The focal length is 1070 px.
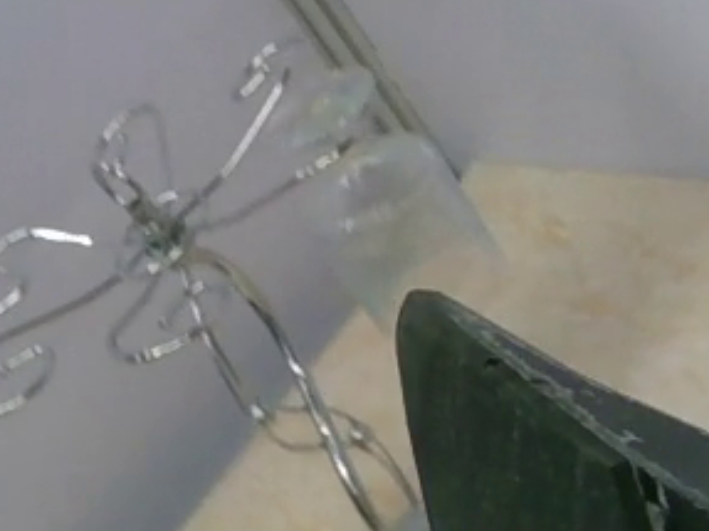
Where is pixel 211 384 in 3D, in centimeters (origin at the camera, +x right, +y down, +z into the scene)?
(-12.7, 10.4, 94.4)

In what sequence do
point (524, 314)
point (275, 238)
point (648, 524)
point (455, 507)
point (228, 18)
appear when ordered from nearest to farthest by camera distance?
point (648, 524)
point (455, 507)
point (524, 314)
point (228, 18)
point (275, 238)

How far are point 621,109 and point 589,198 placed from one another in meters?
0.084

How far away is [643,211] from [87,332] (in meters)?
0.438

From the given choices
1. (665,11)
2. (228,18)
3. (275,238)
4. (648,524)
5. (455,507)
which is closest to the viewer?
(648,524)

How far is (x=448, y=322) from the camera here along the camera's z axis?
5.28 inches

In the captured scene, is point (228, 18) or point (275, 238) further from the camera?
point (275, 238)

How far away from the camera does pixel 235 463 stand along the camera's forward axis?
0.893 metres

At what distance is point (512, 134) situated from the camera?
955 millimetres

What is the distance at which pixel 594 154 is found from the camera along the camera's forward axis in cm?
91.6

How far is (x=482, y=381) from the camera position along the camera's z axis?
122mm

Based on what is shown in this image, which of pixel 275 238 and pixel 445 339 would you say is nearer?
pixel 445 339

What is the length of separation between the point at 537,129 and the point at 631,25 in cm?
16.7

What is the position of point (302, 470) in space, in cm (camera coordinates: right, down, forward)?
(-4.3, 15.6, 84.7)

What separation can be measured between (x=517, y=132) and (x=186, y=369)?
34.8cm

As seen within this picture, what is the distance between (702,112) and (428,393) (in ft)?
2.323

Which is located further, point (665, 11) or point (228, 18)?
point (228, 18)

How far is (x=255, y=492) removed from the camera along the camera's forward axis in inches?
33.63

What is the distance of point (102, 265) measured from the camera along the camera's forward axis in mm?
857

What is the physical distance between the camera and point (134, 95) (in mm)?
856

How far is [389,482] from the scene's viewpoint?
787 millimetres

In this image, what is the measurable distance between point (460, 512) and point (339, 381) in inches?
30.37

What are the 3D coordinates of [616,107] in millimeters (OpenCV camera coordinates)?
(191, -121, 853)
